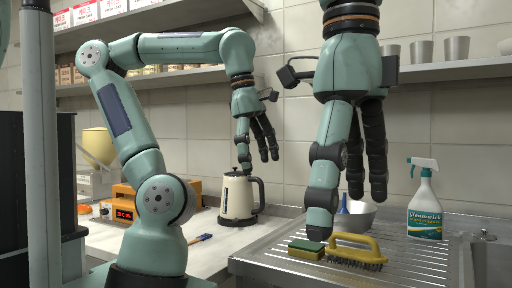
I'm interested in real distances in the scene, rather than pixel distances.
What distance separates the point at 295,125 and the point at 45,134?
1.053m

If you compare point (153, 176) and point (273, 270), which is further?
point (273, 270)

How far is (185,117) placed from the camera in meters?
1.833

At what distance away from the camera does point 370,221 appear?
1.079 meters

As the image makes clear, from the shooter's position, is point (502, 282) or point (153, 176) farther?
point (502, 282)

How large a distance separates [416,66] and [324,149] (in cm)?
82.4

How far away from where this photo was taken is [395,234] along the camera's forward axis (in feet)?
3.757

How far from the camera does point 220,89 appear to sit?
5.574ft

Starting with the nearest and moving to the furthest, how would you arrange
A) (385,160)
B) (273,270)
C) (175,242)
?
1. (385,160)
2. (175,242)
3. (273,270)

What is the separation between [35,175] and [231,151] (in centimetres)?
112.1

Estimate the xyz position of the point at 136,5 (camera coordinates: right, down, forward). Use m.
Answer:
(-0.588, -0.681, 1.627)

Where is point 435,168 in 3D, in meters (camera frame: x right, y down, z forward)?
(0.569, 0.078, 1.050)

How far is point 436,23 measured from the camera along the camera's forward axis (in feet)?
3.887

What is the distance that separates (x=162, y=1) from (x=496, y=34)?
1317 millimetres

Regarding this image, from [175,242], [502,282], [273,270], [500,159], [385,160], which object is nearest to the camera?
[385,160]

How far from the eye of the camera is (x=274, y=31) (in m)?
1.523

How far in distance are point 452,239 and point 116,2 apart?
183.6cm

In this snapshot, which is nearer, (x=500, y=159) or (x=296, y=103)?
(x=500, y=159)

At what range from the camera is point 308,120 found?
145.5 centimetres

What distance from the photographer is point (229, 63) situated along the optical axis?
2.562ft

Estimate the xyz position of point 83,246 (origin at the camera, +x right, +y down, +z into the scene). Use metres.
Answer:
(-0.412, 0.245, 0.790)

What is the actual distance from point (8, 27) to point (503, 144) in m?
1.323

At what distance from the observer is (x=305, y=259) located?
93.2cm
